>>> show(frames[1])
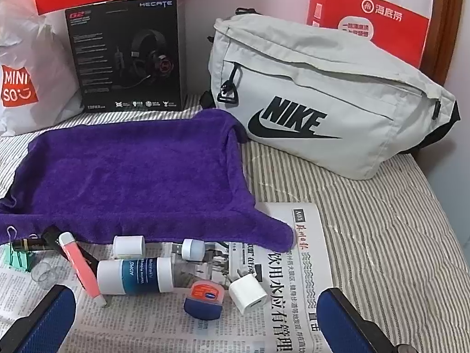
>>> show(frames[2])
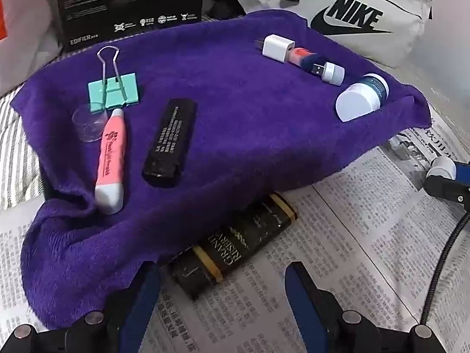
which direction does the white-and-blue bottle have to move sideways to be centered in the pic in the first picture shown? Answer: right
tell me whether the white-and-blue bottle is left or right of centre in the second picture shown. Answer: right
